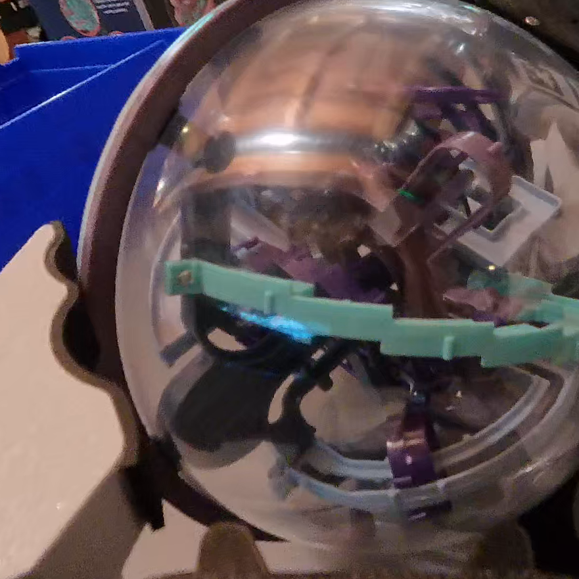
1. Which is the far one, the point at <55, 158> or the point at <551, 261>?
The point at <55, 158>.
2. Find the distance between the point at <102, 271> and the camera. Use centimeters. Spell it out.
Twelve centimetres.
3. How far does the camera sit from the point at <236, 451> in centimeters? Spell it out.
Twelve centimetres.
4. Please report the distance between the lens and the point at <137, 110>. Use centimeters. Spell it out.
Eleven centimetres.
